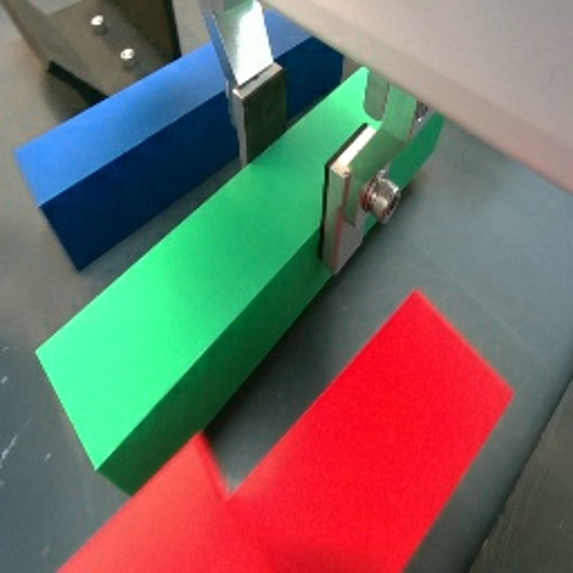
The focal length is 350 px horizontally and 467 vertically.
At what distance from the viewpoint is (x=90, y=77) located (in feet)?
0.77

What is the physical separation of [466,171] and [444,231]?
43 mm

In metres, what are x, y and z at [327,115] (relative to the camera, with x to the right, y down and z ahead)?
(0.025, -0.066, 0.180)

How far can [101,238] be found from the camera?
17.9cm

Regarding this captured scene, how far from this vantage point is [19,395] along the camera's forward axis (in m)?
0.15

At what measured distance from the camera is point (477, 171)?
8.31 inches

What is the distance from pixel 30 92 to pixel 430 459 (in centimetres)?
30.6

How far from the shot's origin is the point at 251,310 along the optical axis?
13.6 centimetres

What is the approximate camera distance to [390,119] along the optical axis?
0.13 m

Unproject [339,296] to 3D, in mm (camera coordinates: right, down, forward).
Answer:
(29, 4, 172)

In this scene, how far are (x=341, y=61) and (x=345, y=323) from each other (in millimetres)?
150

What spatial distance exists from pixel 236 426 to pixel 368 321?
2.80 inches

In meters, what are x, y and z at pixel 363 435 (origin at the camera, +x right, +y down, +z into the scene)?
(0.018, 0.024, 0.076)

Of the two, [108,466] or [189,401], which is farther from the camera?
[189,401]

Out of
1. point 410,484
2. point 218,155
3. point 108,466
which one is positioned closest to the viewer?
point 410,484

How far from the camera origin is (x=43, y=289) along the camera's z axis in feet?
0.57

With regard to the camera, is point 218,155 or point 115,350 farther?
point 218,155

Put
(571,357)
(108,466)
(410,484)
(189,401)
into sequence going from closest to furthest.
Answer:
1. (410,484)
2. (108,466)
3. (189,401)
4. (571,357)

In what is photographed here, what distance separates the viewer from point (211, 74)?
0.631ft

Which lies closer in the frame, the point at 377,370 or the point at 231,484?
the point at 377,370

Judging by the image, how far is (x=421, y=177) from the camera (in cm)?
20.8

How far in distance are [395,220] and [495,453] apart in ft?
0.32
